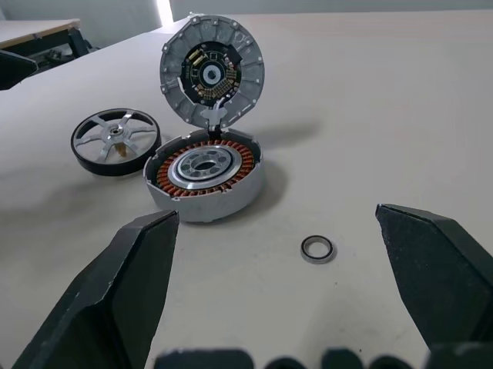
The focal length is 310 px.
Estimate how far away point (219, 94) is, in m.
0.257
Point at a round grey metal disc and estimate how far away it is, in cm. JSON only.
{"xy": [204, 28], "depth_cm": 24.0}
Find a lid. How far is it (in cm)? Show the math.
Pixel: (211, 68)
Endpoints: (174, 109), (250, 34)
Apparent span = sqrt((250 - 174)**2 + (109 - 34)**2) = 107 px
True span ~ 8.8 cm
Depth = focal length * true span / apparent span = 310 * 8.8 / 107 = 25.5 cm
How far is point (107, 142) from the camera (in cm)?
28.5
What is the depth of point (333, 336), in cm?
14.5
